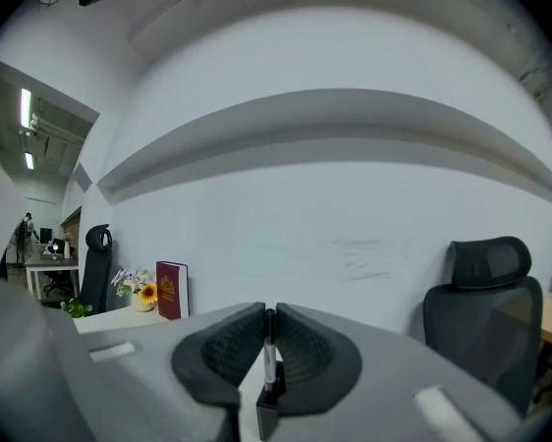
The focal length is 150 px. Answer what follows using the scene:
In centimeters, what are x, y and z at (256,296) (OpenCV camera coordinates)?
(-6.3, 24.8, 45.2)

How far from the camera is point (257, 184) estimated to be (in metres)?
0.51

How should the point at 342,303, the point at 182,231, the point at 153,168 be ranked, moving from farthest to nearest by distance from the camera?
the point at 153,168, the point at 182,231, the point at 342,303

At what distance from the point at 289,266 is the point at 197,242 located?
363 mm

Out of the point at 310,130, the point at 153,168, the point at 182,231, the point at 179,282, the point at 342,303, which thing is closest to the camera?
the point at 342,303

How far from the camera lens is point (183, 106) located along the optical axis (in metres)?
0.47

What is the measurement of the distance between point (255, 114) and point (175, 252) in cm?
62.7

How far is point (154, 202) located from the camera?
63.8 cm

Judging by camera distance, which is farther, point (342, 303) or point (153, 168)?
point (153, 168)

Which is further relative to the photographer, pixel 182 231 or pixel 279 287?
pixel 182 231

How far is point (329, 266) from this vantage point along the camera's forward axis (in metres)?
0.42

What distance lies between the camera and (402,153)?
16.14 inches

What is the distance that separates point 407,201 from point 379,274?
24.8cm

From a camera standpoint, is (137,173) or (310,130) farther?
(137,173)

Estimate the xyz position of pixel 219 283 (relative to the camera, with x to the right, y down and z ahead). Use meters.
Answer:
(-0.204, 0.225, 0.488)

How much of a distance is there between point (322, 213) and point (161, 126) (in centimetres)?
74.7

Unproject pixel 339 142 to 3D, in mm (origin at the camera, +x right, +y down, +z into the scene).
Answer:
(219, -272, 466)

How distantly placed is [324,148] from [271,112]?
21.5cm

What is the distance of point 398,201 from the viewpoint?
1.300ft

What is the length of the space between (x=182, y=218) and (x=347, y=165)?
2.189ft

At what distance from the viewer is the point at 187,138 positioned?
1.705 feet

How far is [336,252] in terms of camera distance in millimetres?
420

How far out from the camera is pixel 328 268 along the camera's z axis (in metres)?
0.42
